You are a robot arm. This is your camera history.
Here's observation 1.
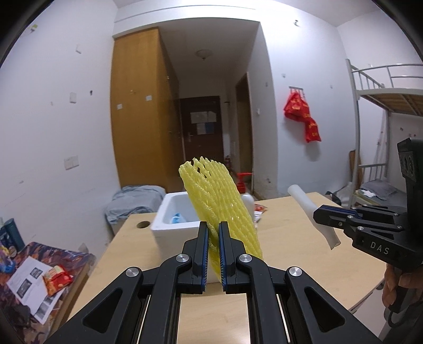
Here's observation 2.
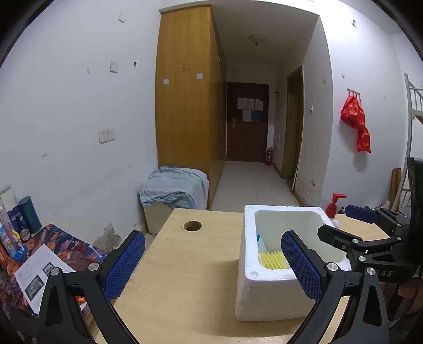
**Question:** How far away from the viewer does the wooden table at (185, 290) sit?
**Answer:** Depth: 29 cm.

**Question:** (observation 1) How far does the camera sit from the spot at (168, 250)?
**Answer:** I'd estimate 28 cm.

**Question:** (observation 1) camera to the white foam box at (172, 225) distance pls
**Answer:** About 28 cm.

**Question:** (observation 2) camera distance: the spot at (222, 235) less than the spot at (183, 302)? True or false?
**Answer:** False.

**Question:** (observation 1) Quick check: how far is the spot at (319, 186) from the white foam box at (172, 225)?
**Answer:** That's roughly 221 cm.

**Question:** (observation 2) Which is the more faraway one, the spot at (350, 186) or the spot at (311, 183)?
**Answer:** It's the spot at (311, 183).

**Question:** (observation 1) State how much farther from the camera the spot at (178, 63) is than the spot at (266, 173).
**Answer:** I'd say 43 cm.

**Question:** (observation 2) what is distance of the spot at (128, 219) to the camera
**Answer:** Its depth is about 125 cm.

